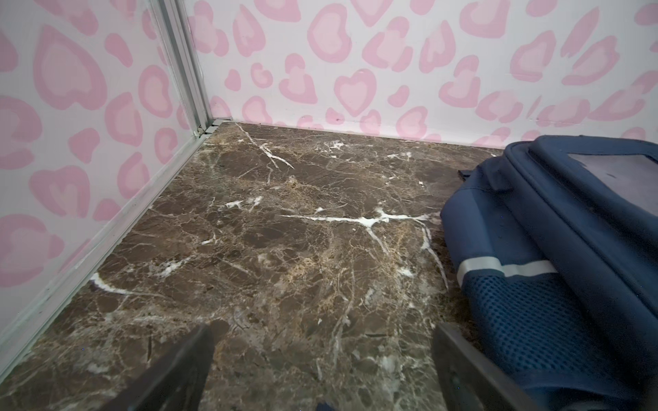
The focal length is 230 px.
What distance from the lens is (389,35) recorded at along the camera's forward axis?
0.35 metres

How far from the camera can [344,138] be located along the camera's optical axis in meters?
0.41

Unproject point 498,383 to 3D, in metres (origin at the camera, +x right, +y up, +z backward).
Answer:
(0.048, -0.045, -0.062)

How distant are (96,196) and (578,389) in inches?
18.31

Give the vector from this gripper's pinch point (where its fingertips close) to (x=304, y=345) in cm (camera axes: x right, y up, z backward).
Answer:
(-1.2, -5.1, -8.5)

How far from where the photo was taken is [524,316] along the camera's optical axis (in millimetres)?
155

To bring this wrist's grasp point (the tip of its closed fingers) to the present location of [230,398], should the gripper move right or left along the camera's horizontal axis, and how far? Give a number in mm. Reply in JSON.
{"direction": "left", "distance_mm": 59}

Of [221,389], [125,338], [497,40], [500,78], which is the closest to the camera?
[221,389]

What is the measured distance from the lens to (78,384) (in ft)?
0.52

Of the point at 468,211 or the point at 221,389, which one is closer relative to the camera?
the point at 221,389

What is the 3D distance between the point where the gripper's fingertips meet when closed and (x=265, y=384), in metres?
0.10

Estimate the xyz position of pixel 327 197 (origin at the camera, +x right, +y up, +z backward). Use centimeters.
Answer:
(0.9, 1.0, -29.9)

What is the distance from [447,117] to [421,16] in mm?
162

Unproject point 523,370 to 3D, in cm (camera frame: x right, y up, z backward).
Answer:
(12.1, -9.2, -13.7)

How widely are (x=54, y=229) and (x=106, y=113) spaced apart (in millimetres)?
141

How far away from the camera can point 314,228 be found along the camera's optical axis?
0.26 metres

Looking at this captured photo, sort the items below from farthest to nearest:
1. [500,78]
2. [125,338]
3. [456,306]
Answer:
1. [500,78]
2. [456,306]
3. [125,338]

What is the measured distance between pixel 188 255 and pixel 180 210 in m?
0.07

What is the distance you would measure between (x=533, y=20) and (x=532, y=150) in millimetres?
253

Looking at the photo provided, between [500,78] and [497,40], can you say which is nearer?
[497,40]

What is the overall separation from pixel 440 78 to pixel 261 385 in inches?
17.93

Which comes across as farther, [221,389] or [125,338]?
[125,338]

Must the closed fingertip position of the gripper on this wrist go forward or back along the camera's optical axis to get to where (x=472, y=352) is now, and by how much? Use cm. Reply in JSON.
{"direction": "back", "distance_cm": 2.0}

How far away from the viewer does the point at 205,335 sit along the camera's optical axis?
88 millimetres

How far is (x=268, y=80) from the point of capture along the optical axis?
41.3cm

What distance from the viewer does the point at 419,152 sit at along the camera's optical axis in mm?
385

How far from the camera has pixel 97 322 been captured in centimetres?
18.4
